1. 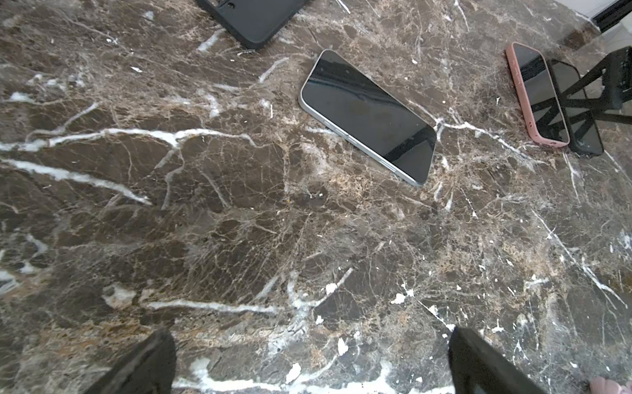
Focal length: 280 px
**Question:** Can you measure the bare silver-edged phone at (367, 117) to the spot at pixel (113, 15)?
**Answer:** Around 221mm.

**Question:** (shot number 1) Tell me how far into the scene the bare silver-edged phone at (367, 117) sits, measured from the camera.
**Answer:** Around 265mm.

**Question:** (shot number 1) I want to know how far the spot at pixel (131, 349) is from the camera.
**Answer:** Around 161mm.

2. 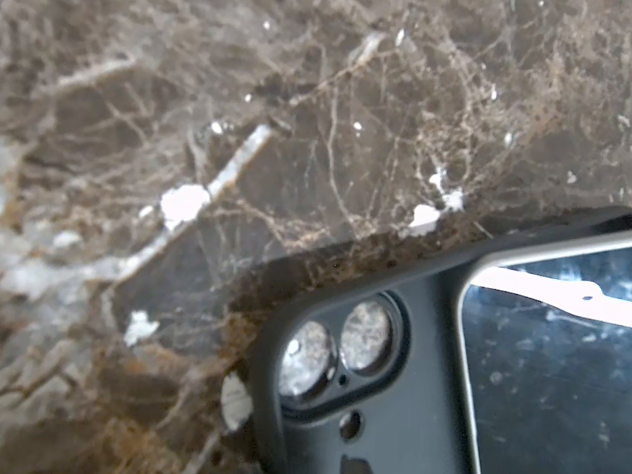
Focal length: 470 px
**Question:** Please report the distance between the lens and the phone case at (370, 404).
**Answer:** Around 112mm.

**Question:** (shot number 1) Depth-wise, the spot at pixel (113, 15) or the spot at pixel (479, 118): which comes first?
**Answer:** The spot at pixel (113, 15).

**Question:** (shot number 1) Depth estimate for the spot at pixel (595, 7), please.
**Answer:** Around 596mm.

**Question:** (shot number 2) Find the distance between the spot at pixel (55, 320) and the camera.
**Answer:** Around 80mm.

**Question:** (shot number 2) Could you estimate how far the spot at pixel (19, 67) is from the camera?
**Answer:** Around 76mm.

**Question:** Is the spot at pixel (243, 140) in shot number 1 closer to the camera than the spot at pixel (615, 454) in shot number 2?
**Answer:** No.

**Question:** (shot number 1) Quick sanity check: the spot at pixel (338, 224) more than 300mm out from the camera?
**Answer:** No.

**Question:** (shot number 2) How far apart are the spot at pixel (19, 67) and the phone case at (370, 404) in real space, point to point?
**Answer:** Around 95mm.

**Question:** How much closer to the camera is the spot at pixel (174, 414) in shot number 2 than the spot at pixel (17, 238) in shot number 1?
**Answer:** 63mm.

